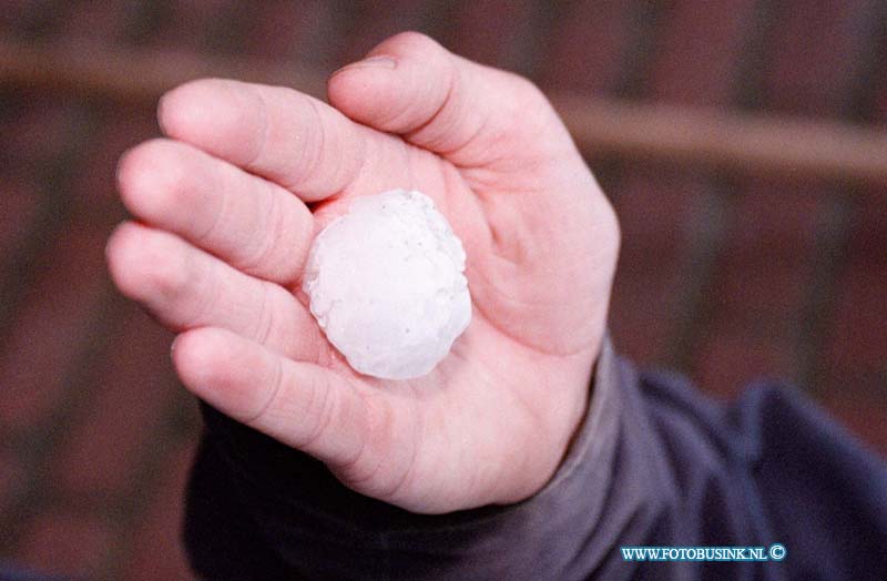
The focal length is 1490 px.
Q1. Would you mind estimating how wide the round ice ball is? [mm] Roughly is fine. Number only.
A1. 46

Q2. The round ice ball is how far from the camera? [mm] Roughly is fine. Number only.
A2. 372

